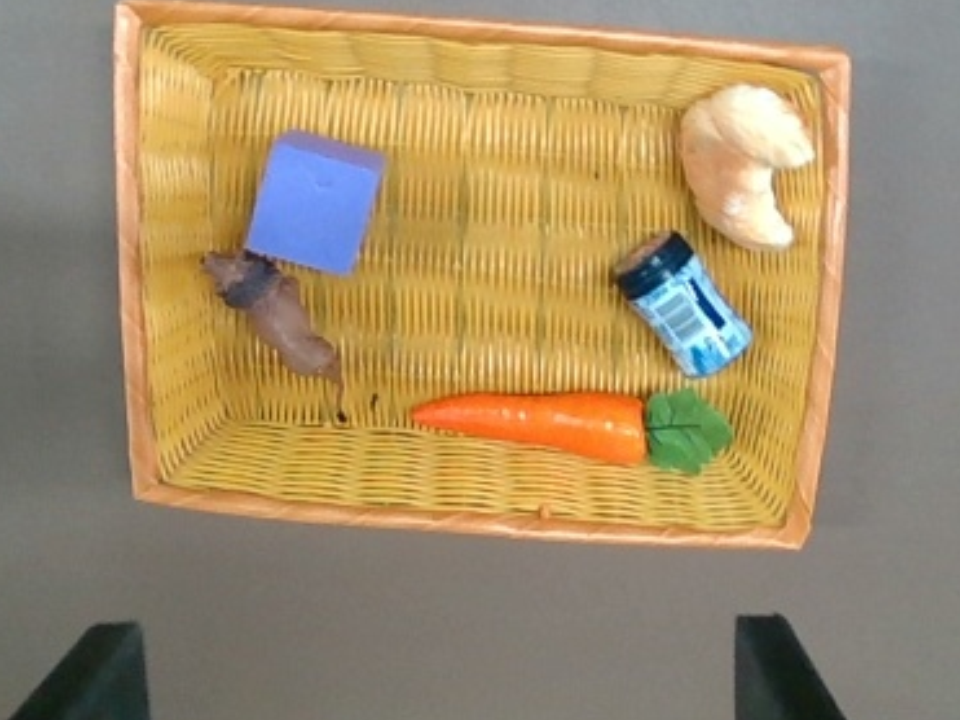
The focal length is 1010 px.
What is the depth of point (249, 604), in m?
0.641
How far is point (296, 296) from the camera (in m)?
0.573
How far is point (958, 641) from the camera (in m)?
0.644
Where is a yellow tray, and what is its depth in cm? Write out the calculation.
Position in the image: (523, 135)
Edges: (121, 252), (836, 302)
Size in pixels = sqrt((836 - 121)^2 + (302 - 252)^2) = 717 px
Physical size: about 39.3 cm
Distance = focal length * physical size / size in pixels = 1010 * 39.3 / 717 = 55.4 cm
